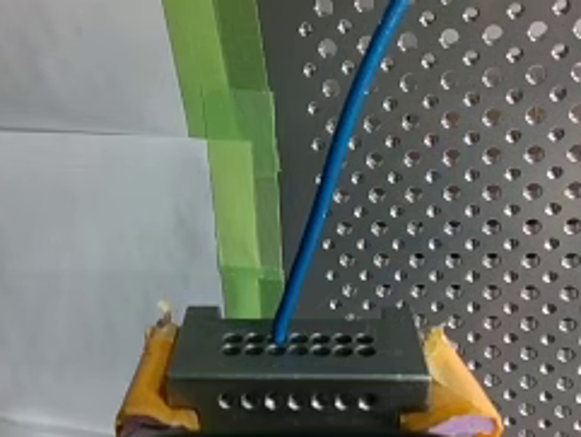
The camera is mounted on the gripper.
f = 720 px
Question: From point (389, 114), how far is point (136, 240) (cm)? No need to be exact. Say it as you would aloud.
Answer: Eighteen centimetres.

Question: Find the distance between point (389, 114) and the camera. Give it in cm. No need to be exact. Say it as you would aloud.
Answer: Thirty-eight centimetres.

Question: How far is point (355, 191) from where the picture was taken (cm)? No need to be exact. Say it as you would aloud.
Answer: Forty centimetres.

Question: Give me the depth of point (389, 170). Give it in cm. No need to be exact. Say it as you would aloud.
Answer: Thirty-nine centimetres.

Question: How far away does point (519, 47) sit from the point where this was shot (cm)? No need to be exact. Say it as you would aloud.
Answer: Thirty-five centimetres.

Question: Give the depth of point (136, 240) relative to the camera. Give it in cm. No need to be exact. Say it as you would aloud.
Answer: Forty-five centimetres.

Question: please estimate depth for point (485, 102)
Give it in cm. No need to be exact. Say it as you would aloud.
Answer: Thirty-six centimetres.

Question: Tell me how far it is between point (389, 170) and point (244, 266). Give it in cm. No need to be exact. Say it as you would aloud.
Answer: Eleven centimetres.

